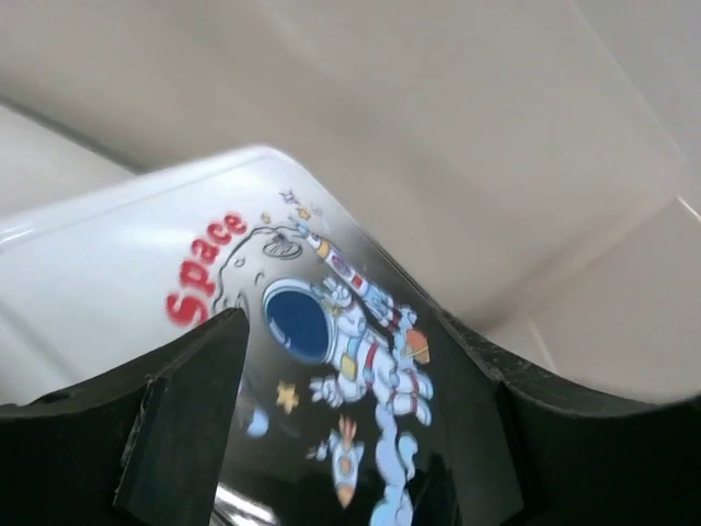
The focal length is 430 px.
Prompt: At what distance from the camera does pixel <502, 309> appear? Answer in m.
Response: 1.010

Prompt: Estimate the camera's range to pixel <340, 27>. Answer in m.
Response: 0.544

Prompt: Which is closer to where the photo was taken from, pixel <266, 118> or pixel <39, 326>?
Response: pixel <39, 326>

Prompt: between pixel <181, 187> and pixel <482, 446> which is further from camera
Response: pixel <181, 187>

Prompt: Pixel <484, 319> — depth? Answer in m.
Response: 1.033

